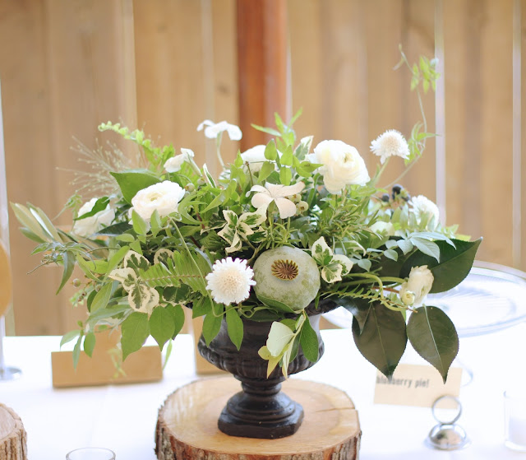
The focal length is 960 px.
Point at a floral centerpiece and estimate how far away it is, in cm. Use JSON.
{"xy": [259, 248], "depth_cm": 111.4}
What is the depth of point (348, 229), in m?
1.16
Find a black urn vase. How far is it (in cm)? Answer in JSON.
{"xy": [256, 385], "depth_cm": 124.2}
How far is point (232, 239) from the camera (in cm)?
110.7
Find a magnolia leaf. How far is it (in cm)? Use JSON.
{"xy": [433, 337], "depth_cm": 114.2}
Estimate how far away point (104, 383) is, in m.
1.50
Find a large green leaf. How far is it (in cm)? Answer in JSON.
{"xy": [447, 263], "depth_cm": 116.7}
